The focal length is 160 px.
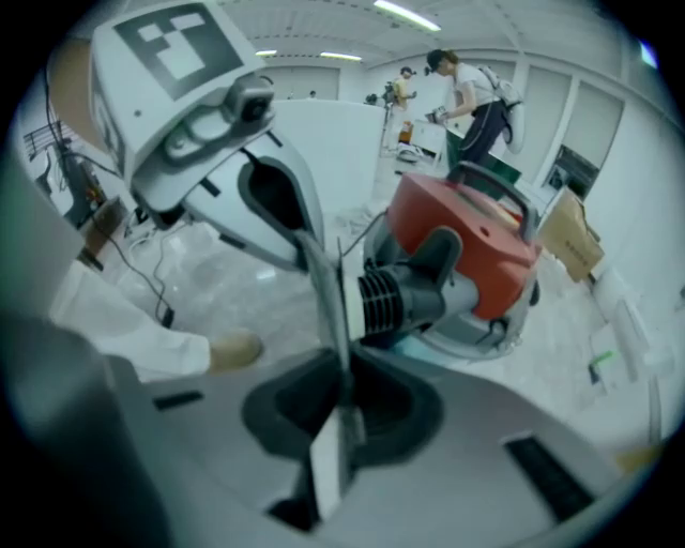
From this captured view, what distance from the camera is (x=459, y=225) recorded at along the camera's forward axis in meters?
0.113

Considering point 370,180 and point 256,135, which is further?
point 370,180

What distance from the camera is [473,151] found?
96.5 cm

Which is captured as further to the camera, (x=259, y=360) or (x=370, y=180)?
(x=370, y=180)

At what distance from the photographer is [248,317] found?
1.541ft

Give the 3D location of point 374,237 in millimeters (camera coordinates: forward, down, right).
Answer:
(245, -50, 44)

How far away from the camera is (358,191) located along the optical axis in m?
0.908

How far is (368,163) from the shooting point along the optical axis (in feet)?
2.615

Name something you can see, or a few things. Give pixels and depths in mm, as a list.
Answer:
- ribbed inlet (382, 303): 117 mm

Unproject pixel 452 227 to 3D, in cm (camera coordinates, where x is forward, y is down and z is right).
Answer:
(11.8, -3.5, 8.9)

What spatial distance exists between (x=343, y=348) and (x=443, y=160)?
4034 mm

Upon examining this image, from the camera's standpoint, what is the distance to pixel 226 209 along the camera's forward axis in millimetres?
78

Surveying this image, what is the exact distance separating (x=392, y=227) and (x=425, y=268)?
7.8 centimetres

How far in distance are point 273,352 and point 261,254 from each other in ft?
1.412

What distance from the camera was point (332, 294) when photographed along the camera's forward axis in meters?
0.100

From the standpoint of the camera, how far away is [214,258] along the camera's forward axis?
61.8 cm

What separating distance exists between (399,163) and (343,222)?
6.192 feet

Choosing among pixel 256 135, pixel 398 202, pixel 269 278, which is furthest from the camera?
pixel 269 278
